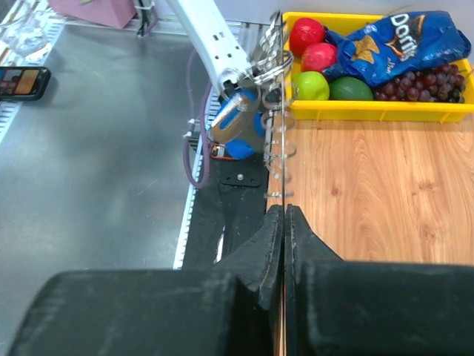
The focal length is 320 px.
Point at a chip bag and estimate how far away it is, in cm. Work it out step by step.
Position in the image: (412, 41)
Edge pixels: (337, 61), (462, 33)
Span in pixels = sqrt((462 - 337)^2 + (61 - 33)^2) = 128 px
Physical span: about 22.4 cm
Depth = focal length * physical span / span in pixels = 320 * 22.4 / 128 = 56.0 cm
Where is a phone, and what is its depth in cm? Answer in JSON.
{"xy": [11, 83], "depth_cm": 58.6}
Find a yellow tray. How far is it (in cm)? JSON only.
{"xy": [307, 109], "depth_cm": 56.4}
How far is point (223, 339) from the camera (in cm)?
3.4
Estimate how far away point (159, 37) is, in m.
0.686
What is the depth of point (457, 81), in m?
0.587
